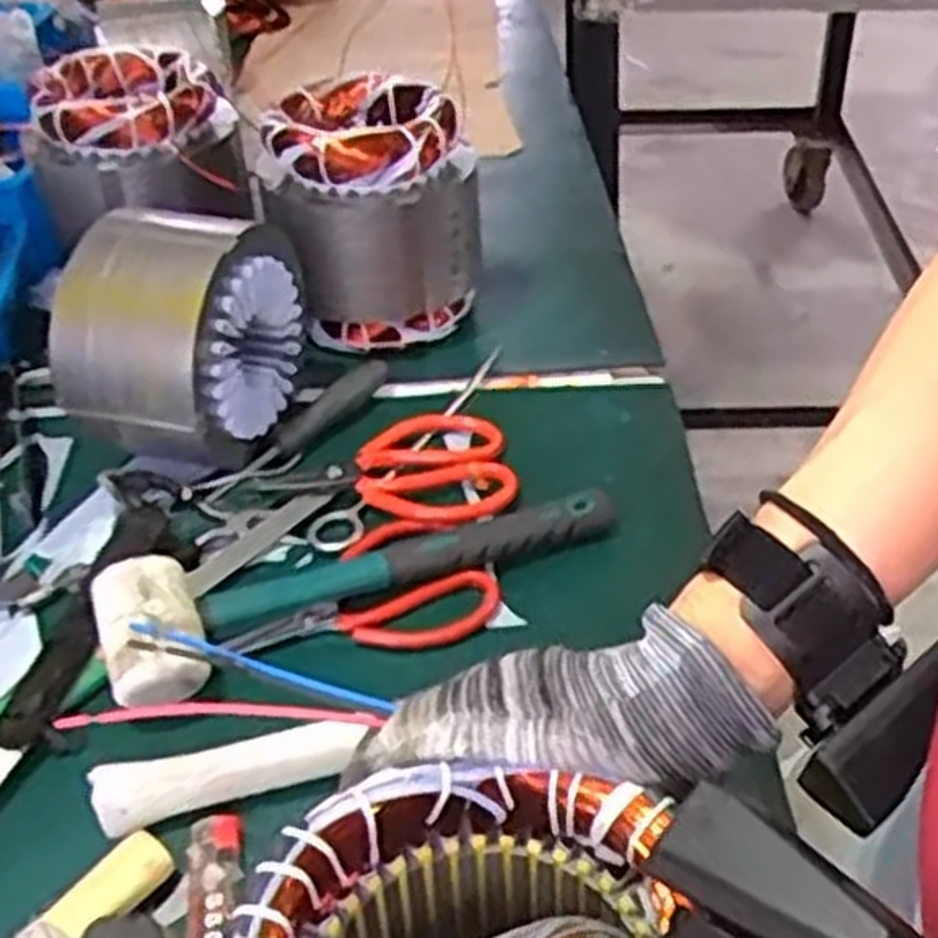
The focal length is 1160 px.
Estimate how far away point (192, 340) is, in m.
0.675
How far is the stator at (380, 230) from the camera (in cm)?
84.6
